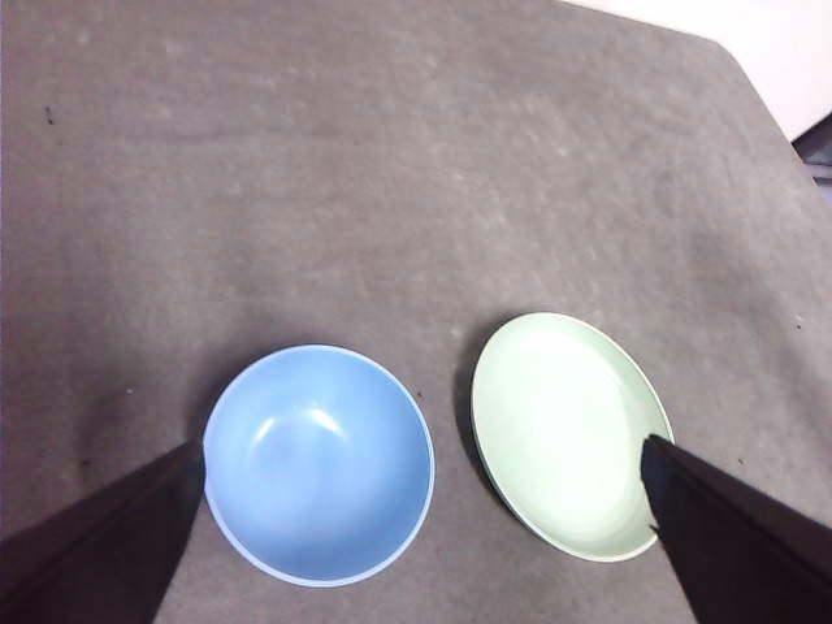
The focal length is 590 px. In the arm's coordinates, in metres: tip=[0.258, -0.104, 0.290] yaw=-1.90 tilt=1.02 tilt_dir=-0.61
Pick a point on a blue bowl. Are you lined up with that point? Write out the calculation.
Blue bowl: at (319, 451)
Going straight down, the gripper lands at: (227, 623)
Offset right in the image ≈ 0.038 m
Offset up in the image ≈ 0.100 m
Image right, in the arm's axes = (cos(yaw), sin(yaw)) = (cos(-1.90), sin(-1.90)) = (-0.323, -0.946)
Image up, in the arm's axes = (-sin(yaw), cos(yaw)) = (0.946, -0.323)
Move = offset right × image right + offset up × image up = 0.038 × (-0.323, -0.946) + 0.100 × (0.946, -0.323) = (0.082, -0.068) m
New position = tip + move = (0.258, -0.104) + (0.082, -0.068) = (0.340, -0.172) m
Length of the move = √(0.082² + (-0.068)²) = 0.107 m
Lined up (within 0.02 m)? 0.107 ≥ 0.02, so no
